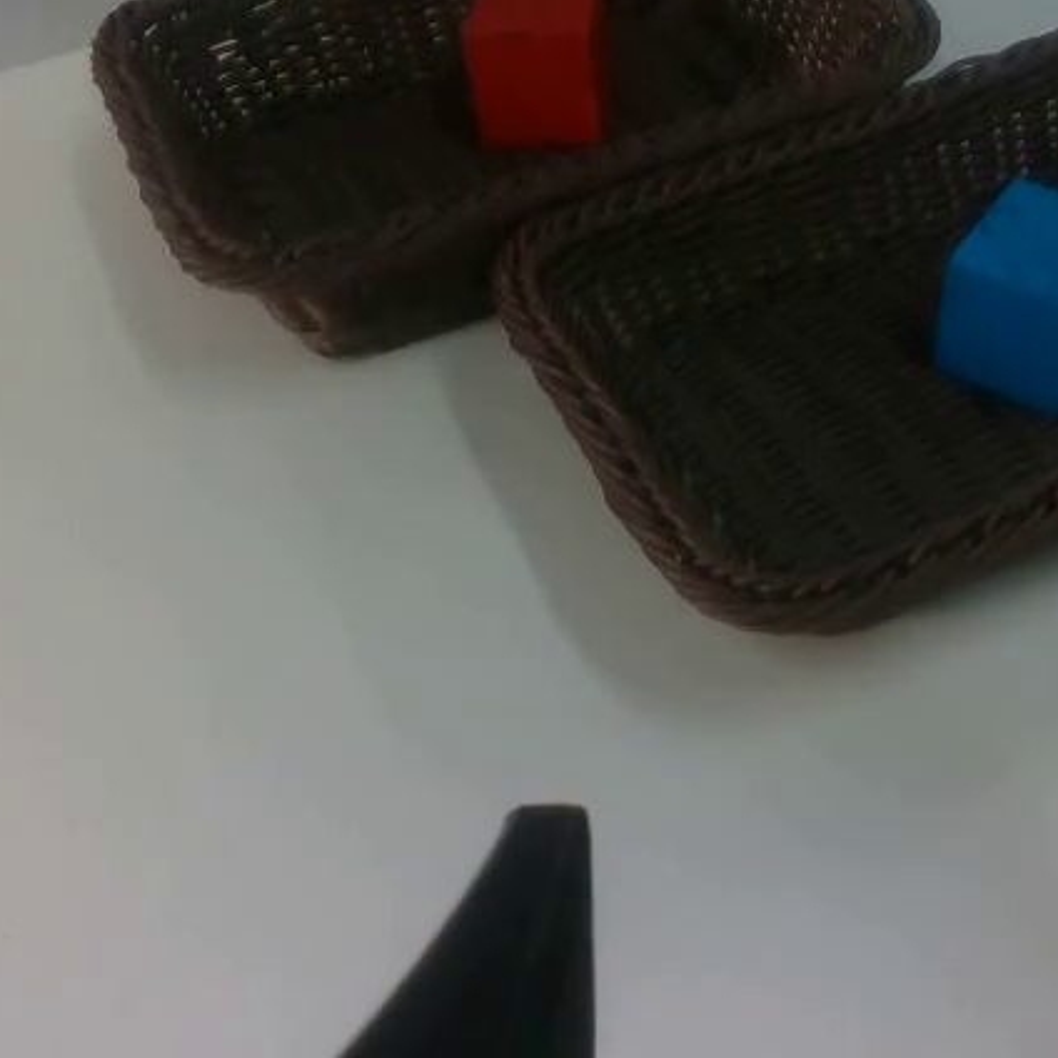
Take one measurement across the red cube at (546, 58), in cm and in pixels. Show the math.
Real size ≈ 5.2 cm
Edge pixels: (468, 62), (605, 56)
Apparent size = √((605 − 468)² + (62 − 56)²) = 137 px
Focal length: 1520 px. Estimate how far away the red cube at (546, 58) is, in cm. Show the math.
Distance from the camera = focal length × real size / apparent size = 1520 × 5.2 / 137 = 57.7 cm
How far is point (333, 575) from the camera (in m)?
0.499
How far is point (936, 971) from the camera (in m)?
0.402
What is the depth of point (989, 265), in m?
0.485
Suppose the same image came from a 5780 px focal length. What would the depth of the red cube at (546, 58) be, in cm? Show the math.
Distance from the camera = focal length × real size / apparent size = 5780 × 5.2 / 137 = 219.4 cm
